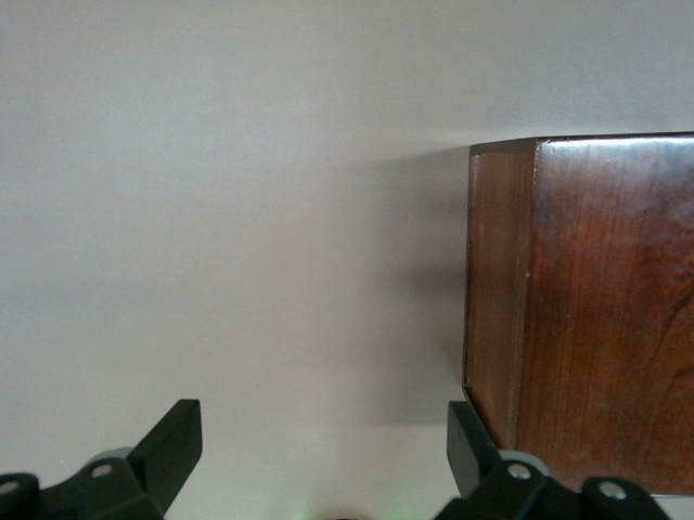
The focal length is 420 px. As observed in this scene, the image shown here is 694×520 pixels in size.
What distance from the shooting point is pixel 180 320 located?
612 mm

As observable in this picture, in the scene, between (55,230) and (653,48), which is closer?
(653,48)

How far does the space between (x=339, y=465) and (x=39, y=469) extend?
48.9 cm

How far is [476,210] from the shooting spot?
524 millimetres

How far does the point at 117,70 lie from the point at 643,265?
628 millimetres

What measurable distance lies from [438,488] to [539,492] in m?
0.651

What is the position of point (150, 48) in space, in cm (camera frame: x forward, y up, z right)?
(52.6, 27.4, -25.3)

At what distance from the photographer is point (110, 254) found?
0.591m

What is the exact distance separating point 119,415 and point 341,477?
361mm

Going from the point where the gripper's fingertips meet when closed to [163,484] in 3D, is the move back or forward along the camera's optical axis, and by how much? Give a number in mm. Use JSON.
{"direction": "back", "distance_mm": 42}

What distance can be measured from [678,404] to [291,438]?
0.499 m

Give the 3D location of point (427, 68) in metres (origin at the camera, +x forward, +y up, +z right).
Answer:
(0.521, 0.245, 0.096)

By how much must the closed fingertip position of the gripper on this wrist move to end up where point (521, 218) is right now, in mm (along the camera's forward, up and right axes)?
(210, 104, 163)

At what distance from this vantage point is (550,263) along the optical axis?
1.174 feet

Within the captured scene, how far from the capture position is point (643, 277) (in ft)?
1.176

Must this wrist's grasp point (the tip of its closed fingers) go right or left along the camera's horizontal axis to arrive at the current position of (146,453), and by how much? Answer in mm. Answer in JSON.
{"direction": "left", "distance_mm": 45}

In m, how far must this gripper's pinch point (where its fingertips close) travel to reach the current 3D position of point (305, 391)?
0.490

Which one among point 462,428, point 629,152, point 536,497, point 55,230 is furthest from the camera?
point 55,230

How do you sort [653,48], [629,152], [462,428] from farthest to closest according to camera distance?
[653,48] → [629,152] → [462,428]

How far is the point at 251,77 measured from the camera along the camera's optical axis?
1.741 feet

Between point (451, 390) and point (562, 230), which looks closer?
point (562, 230)

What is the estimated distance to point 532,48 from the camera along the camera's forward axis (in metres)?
0.512

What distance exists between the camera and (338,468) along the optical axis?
2.181 ft

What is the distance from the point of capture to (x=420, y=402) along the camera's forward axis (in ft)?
2.072

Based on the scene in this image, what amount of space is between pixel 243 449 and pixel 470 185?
524mm

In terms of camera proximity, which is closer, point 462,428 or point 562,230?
point 462,428

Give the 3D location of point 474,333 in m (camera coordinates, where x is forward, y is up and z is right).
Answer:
(0.553, -0.090, 0.163)
